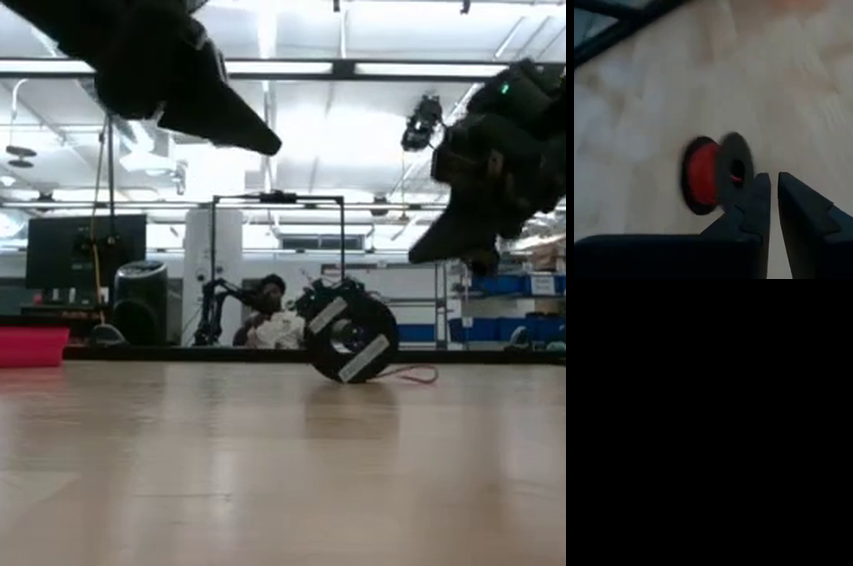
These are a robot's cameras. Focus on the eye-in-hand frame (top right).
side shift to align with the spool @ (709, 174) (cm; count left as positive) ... 4.0
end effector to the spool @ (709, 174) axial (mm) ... 70
